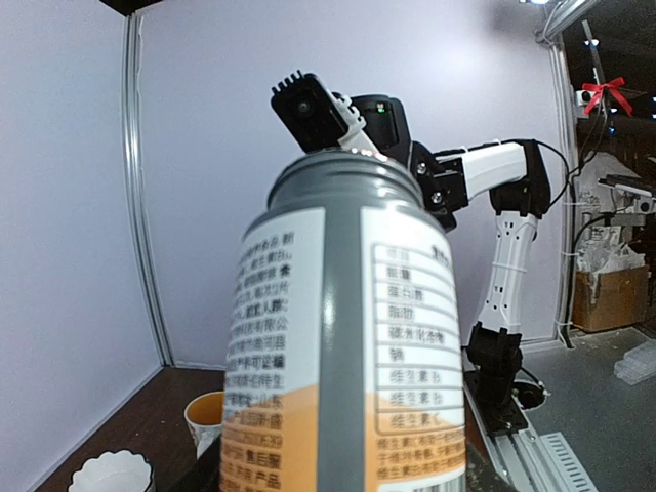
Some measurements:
1. At what distance from the camera does point (460, 298) appear, in inches? Round it. Answer in a sentence.
The depth is 30 inches.
2. How far does point (175, 273) sit from point (119, 36), in inches? Round it. Tell me briefly.
Around 26 inches.
3. What distance separates point (357, 136) from the camera, in inches? Round it. Answer in a sentence.
It's roughly 9 inches from the lens.
4. How far off is point (159, 231) from whoever took this picture, in inches? Round it. Answer in a sentence.
Its depth is about 31 inches.
5. When you look at this picture and think about how far things are from the camera, which would you say is nearer, point (175, 273) or point (362, 160)? Answer in a sentence.
Point (362, 160) sits closer.
6. Please estimate how far point (460, 298) lies from point (362, 160). Measure in inches. Round it. Tell me briefly.
Around 29 inches, point to point.
